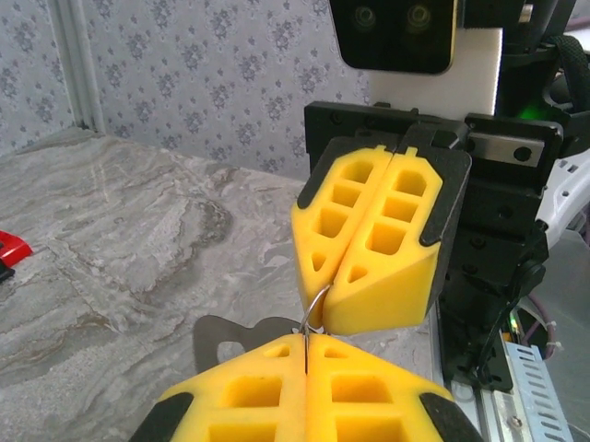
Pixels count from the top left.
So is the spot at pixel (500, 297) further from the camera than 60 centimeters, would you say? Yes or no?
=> No.
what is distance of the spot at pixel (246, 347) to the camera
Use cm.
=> 37.3 centimeters.
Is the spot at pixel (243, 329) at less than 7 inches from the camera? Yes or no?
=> No.
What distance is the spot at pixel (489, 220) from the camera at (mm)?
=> 150 millimeters.
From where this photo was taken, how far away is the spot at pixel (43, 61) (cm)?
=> 67.7 centimeters.
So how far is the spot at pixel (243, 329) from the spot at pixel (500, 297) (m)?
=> 0.274 meters.
